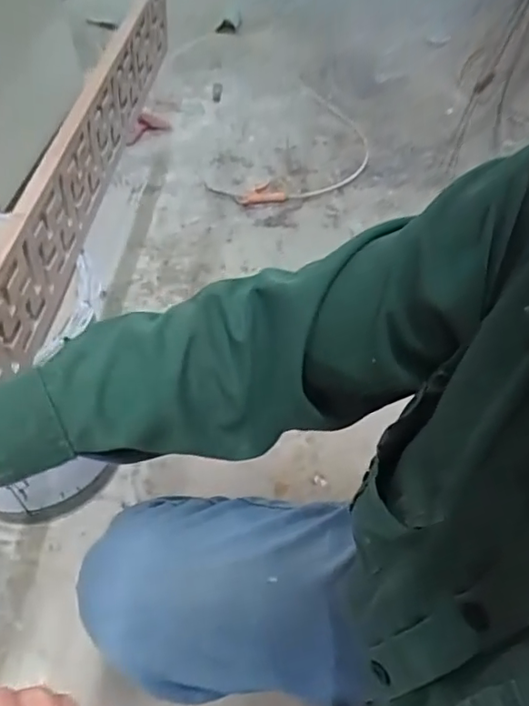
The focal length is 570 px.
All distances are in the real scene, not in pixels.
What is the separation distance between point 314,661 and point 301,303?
34.2 centimetres

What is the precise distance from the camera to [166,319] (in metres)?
0.382

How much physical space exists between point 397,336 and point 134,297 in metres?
0.959

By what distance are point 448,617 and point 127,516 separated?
30.8 cm

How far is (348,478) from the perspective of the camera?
931 millimetres

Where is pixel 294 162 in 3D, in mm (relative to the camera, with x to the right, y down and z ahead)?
(78, -500, 1485)

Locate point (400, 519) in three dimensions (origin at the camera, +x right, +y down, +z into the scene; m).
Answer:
(0.073, 0.090, 0.305)

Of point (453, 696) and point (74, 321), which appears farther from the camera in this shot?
point (74, 321)

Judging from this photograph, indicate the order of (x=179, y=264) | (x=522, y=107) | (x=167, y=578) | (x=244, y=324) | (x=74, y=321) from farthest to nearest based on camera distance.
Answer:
(x=522, y=107) > (x=179, y=264) > (x=74, y=321) > (x=167, y=578) > (x=244, y=324)

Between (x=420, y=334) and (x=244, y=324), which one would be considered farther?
(x=244, y=324)

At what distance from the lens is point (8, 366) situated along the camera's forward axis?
22.29 inches

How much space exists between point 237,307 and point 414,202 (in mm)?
1156

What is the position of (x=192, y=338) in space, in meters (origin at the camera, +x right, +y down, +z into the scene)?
(-0.047, -0.009, 0.366)

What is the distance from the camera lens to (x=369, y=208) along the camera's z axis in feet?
4.424

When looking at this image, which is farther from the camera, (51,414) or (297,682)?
(297,682)

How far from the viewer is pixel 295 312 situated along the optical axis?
1.132ft

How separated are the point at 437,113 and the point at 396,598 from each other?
1.456 m

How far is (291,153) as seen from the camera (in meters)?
1.495

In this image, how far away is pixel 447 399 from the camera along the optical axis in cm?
29.8

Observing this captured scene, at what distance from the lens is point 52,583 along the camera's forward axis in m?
0.819

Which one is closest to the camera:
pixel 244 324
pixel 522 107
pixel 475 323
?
pixel 475 323

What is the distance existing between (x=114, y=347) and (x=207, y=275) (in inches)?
34.56

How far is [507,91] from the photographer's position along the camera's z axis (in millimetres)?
1559
